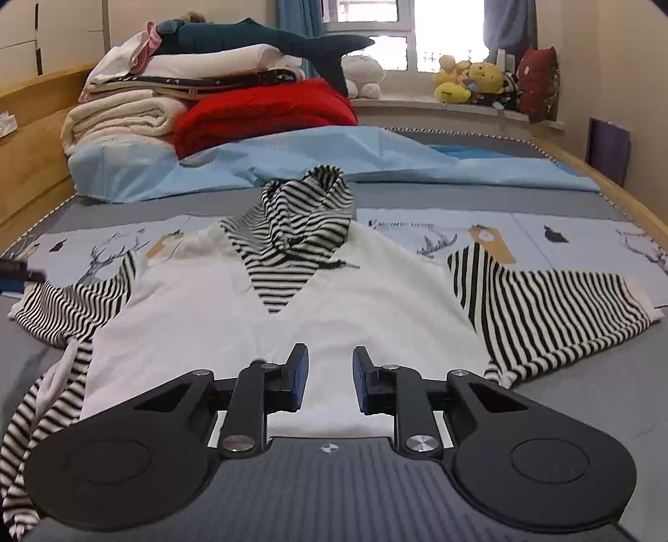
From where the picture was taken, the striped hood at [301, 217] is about 55.7cm away.
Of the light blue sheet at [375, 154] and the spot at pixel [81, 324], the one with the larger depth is the light blue sheet at [375, 154].
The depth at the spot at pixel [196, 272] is 47.1cm.
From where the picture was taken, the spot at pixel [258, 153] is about 78.0cm away.
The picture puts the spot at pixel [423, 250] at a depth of 48.3cm.
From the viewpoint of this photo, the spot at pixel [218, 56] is 76.7cm away.
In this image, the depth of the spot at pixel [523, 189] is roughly 68.5cm.
